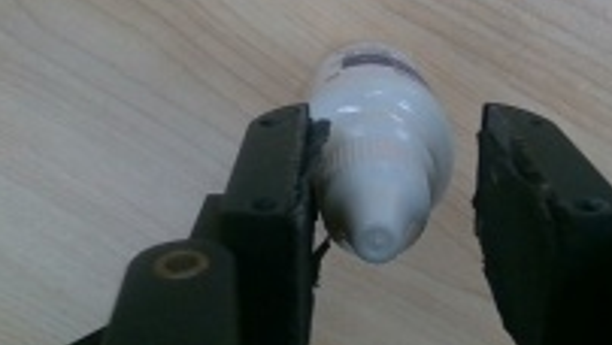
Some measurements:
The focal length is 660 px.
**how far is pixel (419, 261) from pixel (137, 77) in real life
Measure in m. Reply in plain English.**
My estimate is 0.088 m.

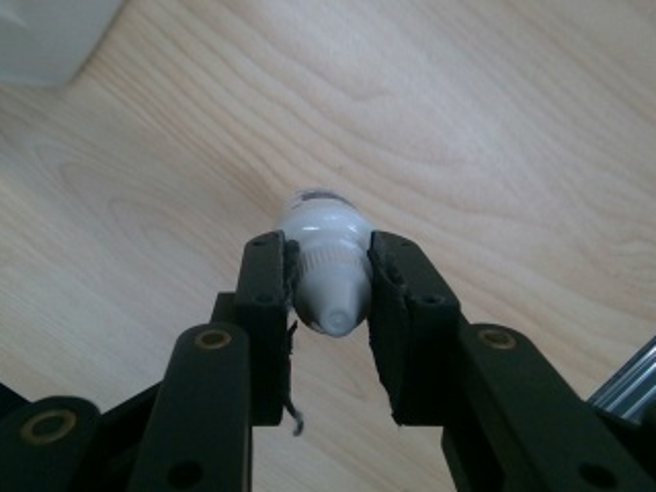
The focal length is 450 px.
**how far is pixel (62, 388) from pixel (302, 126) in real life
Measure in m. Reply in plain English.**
My estimate is 0.198 m.

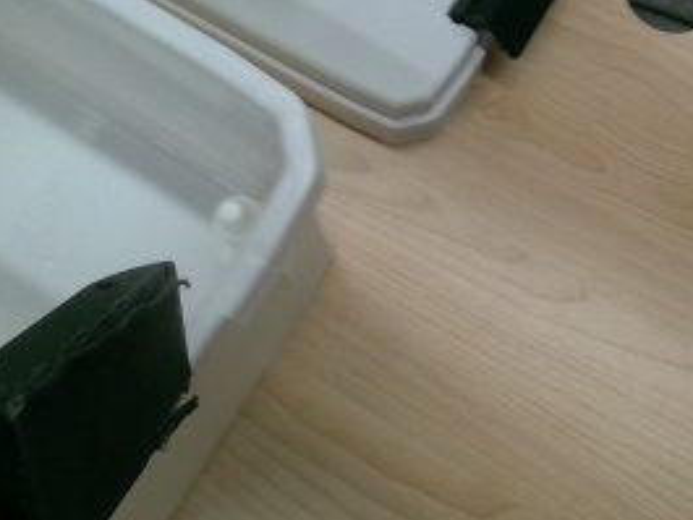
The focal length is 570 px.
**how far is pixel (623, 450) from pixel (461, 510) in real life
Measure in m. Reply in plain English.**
My estimate is 0.074 m.

